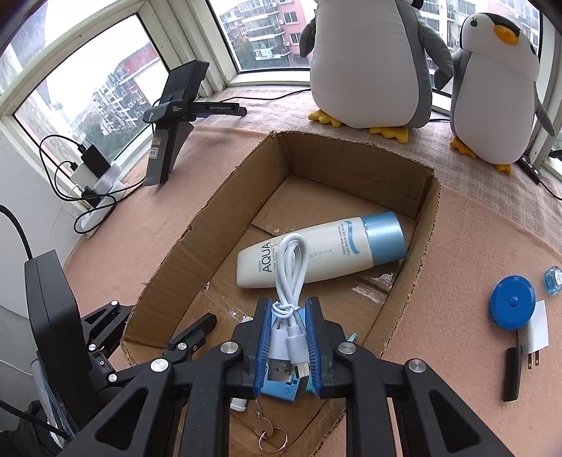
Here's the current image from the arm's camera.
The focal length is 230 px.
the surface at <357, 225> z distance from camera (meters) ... 0.171
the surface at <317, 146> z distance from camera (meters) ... 0.212
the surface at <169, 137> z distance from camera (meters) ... 0.321
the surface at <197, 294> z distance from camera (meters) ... 0.212
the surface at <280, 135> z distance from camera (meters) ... 0.223
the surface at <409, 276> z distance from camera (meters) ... 0.129
